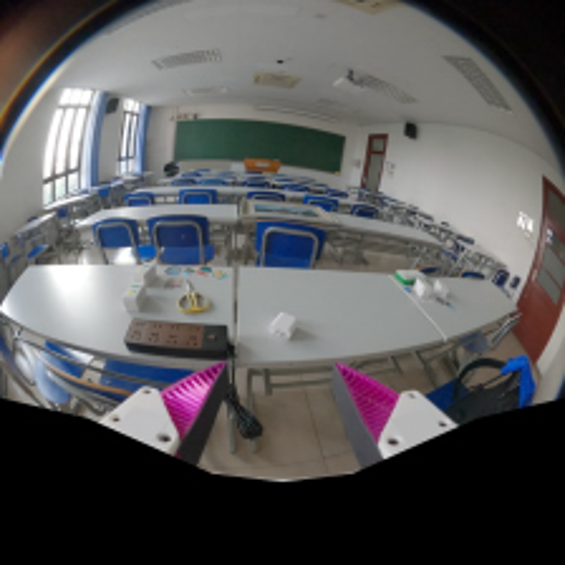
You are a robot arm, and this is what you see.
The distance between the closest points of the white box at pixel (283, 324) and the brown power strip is 10.2 centimetres.
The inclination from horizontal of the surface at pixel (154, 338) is 4°.
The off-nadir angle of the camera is 59°.
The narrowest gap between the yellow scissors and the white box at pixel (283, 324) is 16.6 centimetres.
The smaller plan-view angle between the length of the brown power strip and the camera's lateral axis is 8°.
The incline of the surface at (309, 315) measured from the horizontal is 0°.
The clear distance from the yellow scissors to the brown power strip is 8.7 centimetres.
